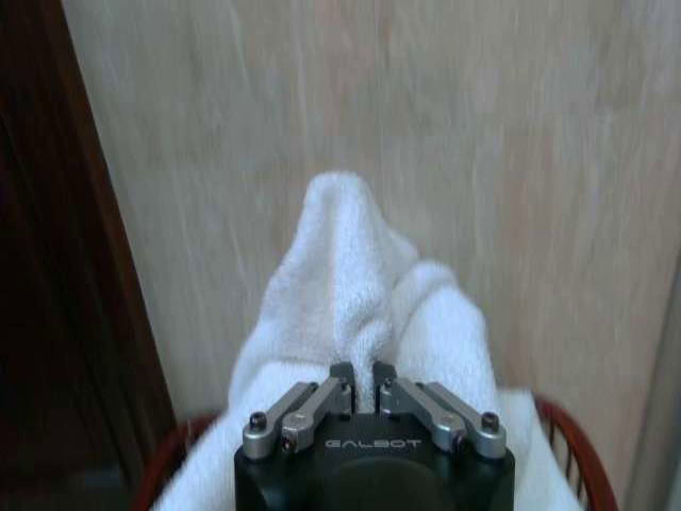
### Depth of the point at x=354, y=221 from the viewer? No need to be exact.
approximately 239 millimetres

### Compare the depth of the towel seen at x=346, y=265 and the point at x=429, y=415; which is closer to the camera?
the point at x=429, y=415

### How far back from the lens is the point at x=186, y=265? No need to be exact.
approximately 331 millimetres

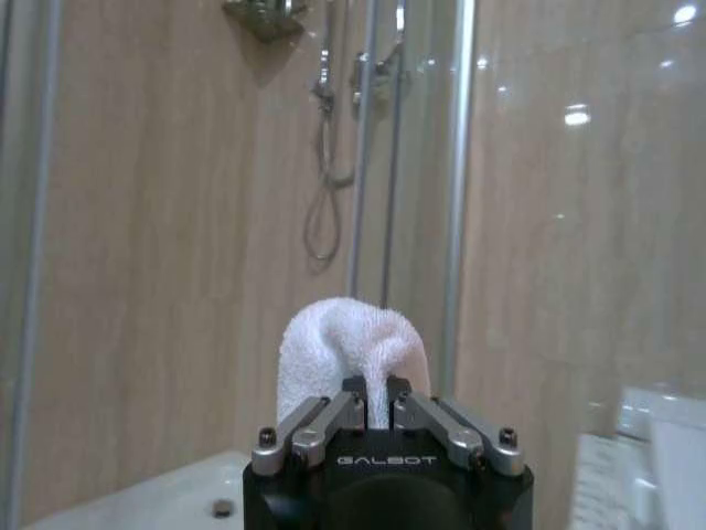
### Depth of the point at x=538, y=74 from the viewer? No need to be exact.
approximately 887 millimetres

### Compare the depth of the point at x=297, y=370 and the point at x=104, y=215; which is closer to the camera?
the point at x=297, y=370

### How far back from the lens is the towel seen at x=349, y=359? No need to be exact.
approximately 213 millimetres

